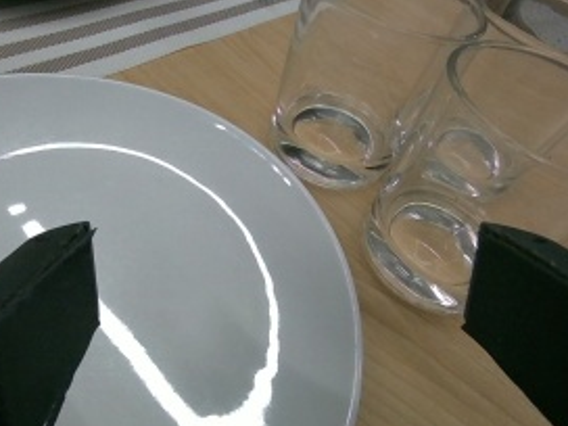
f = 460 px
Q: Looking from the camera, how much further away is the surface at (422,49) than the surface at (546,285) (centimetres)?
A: 8.2 cm
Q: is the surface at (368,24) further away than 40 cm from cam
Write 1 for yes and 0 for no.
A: 0
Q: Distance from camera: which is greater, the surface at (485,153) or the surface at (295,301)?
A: the surface at (295,301)
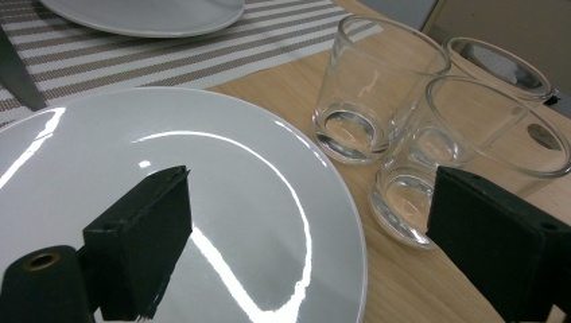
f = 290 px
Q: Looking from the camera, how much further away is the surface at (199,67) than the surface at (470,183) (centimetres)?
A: 18.4 cm
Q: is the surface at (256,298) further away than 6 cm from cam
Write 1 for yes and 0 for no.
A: 1
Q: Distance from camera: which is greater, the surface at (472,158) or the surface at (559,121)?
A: the surface at (559,121)
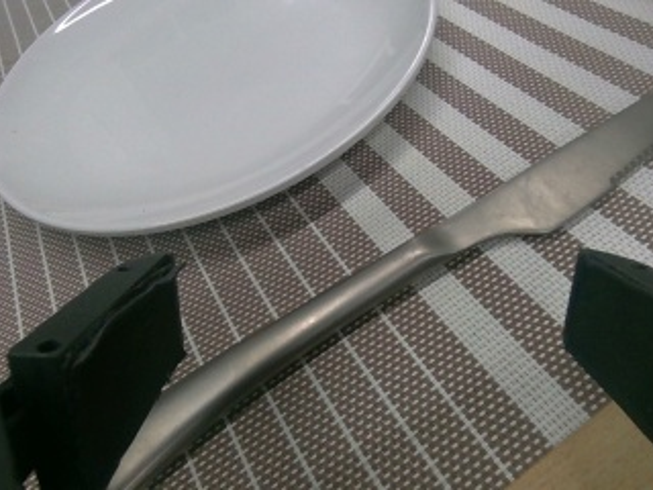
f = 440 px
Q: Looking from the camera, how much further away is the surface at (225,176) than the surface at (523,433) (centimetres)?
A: 5.7 cm
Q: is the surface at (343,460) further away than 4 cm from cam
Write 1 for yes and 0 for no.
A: 1
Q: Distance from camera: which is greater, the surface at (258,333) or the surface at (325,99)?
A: the surface at (325,99)
